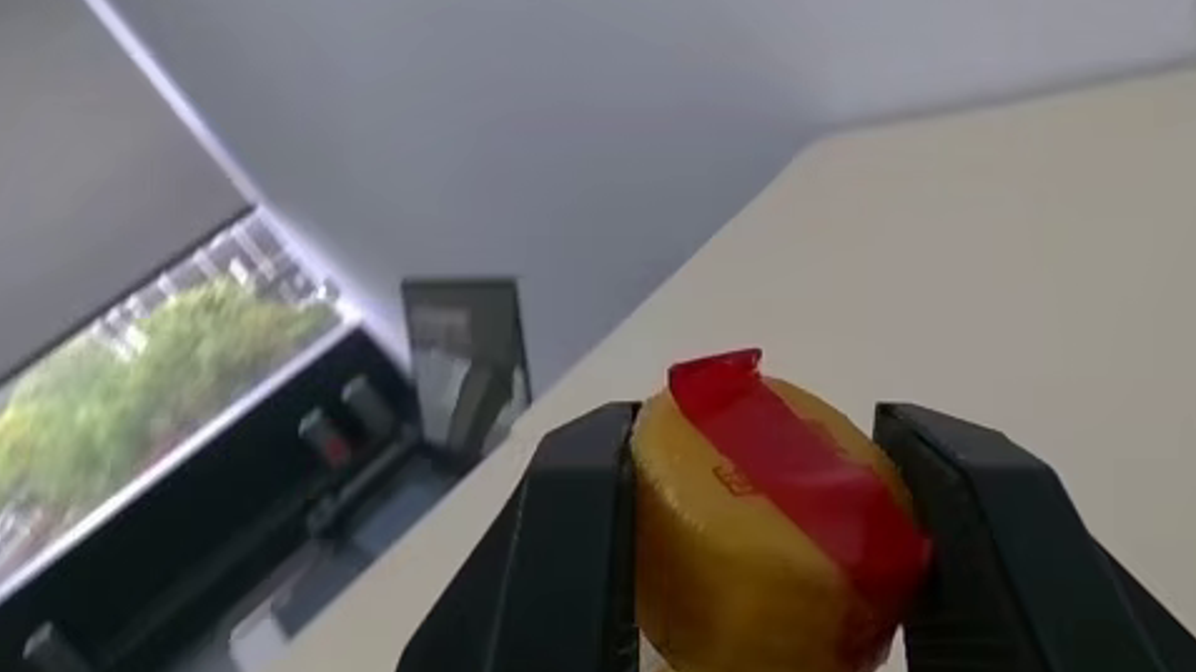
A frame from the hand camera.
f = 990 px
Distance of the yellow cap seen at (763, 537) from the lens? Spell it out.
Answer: Seventy-seven millimetres
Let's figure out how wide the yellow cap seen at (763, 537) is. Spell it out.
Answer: Twenty-seven millimetres
